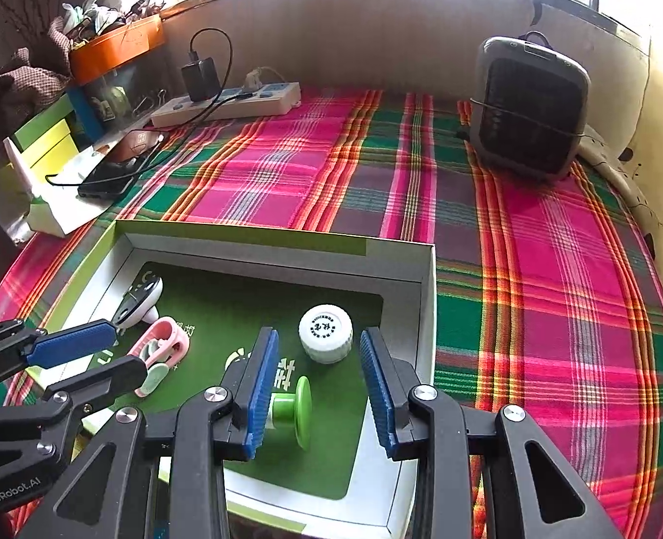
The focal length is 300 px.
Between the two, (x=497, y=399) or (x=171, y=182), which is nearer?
(x=497, y=399)

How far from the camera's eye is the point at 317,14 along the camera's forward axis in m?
0.349

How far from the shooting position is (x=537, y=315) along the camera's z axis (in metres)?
0.160

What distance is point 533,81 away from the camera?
178mm

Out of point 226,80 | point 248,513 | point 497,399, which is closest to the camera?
point 248,513

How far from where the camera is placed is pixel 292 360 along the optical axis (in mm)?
157

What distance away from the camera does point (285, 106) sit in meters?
0.357

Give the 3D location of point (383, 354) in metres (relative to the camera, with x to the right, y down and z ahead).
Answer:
(0.018, 0.029, 0.101)

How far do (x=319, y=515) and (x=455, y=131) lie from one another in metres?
0.375

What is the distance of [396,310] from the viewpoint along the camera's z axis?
0.170 m

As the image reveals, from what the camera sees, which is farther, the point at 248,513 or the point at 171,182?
the point at 171,182

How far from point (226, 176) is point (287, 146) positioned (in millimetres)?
74

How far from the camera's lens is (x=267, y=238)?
17.7cm

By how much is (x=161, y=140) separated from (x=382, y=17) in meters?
0.370

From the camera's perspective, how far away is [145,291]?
0.164 meters

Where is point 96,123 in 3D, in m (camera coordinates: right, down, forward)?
(-0.495, -0.309, 0.438)

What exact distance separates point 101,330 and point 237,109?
34.6 cm

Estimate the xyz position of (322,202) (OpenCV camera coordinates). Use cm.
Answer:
(-0.7, -5.3, 23.7)

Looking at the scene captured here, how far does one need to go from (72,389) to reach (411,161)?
0.299 m

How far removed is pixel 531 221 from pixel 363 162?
0.530ft

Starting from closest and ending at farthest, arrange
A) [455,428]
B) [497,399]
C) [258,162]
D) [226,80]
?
[455,428], [497,399], [258,162], [226,80]

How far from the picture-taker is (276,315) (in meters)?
0.174

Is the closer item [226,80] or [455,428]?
[455,428]
